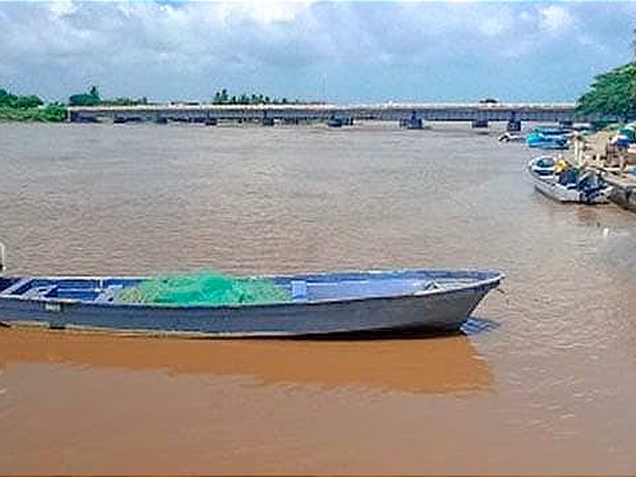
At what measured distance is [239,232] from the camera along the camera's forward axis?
909 inches

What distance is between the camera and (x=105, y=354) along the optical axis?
11.9 m

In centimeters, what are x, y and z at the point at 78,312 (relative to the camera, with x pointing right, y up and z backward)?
(-321, -100, -1226)

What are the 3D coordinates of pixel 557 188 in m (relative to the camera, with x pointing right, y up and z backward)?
(7.74, 1.62, -29.22)

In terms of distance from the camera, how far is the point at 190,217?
26.3 metres

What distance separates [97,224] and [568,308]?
46.8 ft

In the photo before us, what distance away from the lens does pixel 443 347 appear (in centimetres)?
1209

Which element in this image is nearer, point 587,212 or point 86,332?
point 86,332

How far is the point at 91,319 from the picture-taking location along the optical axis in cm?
1230

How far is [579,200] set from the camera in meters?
28.1

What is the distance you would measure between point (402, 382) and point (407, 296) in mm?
1298

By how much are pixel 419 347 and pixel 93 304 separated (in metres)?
4.37

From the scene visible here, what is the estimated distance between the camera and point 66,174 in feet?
139

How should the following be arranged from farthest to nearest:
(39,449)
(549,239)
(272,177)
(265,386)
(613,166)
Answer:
(272,177) → (613,166) → (549,239) → (265,386) → (39,449)

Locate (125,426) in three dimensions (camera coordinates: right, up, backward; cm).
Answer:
(-198, -194, -942)

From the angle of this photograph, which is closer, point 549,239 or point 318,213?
point 549,239

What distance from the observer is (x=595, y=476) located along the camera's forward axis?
8.20m

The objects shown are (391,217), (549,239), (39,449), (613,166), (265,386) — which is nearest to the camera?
(39,449)

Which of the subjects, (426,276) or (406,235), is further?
(406,235)

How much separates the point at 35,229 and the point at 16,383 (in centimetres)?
1322

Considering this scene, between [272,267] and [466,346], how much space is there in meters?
6.70

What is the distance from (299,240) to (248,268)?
3749mm

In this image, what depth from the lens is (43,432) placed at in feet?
30.5
